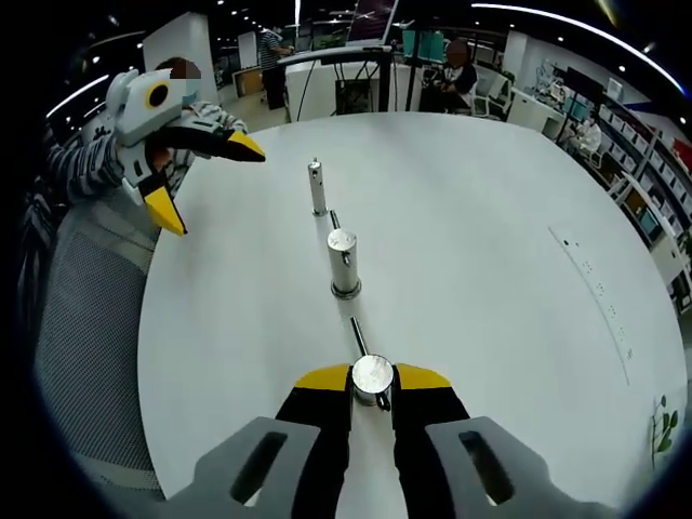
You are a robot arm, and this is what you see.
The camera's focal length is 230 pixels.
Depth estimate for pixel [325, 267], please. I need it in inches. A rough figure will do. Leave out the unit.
8

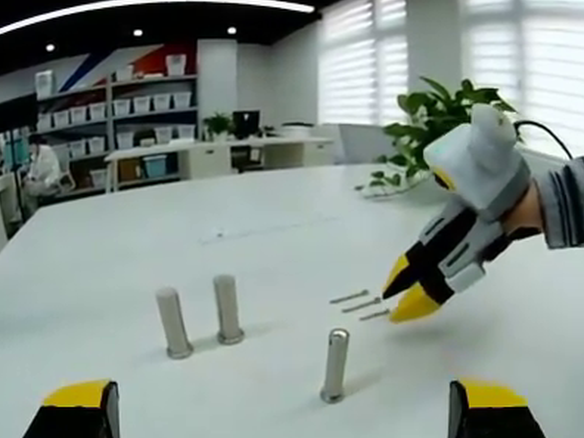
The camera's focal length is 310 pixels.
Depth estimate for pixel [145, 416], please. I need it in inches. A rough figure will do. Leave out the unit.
7

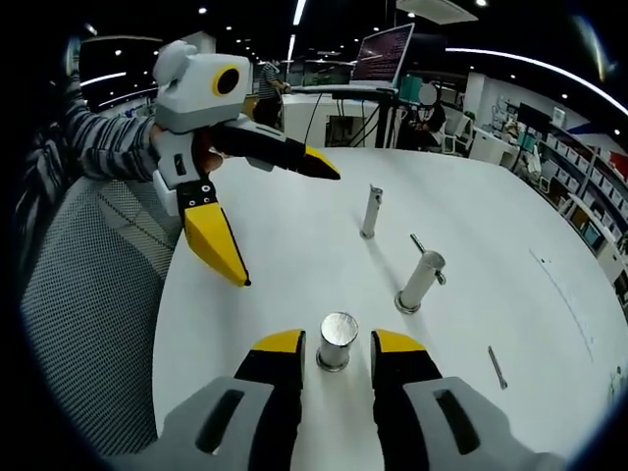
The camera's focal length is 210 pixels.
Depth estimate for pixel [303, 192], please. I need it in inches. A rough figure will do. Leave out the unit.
13

